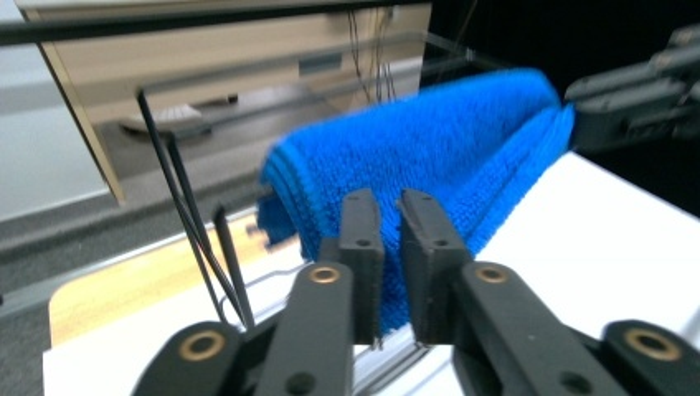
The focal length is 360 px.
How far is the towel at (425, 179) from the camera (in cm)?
14.3
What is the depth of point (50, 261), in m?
1.125
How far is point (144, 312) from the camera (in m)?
0.367
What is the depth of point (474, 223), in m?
0.138
